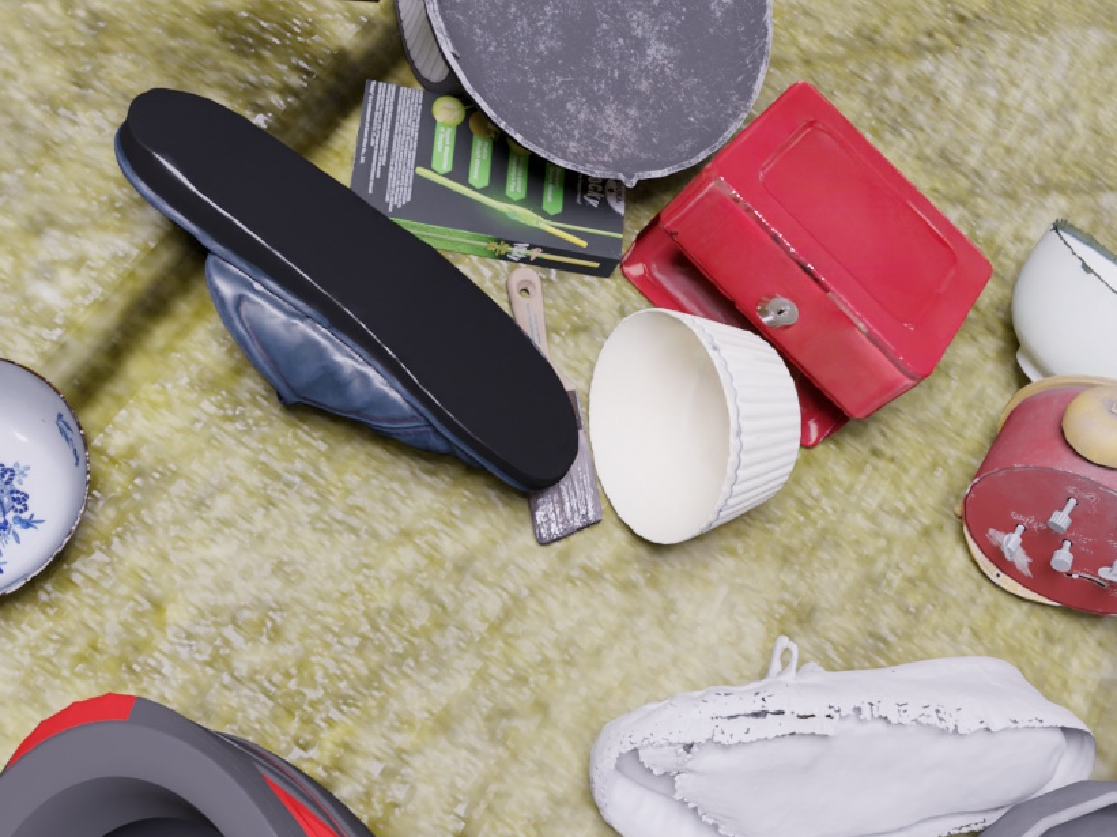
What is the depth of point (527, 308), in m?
0.650
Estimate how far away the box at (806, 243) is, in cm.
67.0
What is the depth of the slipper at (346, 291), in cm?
61.2
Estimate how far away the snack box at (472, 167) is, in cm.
68.2
